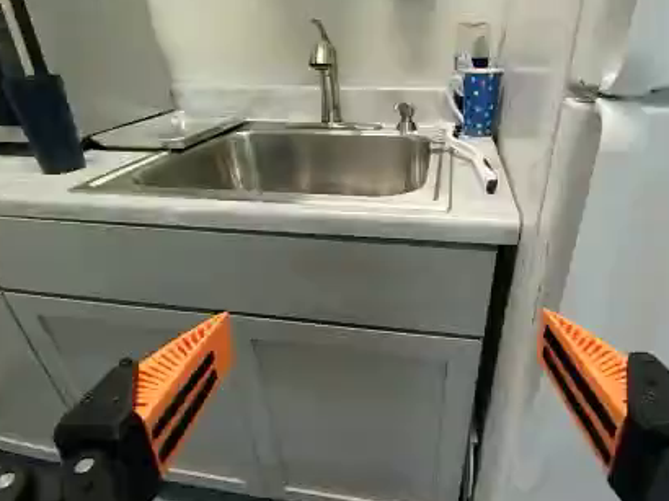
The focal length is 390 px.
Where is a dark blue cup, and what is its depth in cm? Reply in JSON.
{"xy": [44, 121], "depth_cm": 65.8}
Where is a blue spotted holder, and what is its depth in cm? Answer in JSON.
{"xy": [480, 100], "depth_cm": 84.9}
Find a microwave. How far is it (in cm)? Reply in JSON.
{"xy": [100, 59], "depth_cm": 84.8}
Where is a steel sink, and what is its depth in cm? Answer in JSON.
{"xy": [312, 165], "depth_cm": 98.5}
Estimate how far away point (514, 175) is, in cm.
58.3
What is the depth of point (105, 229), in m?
0.61
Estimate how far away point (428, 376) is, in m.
0.65
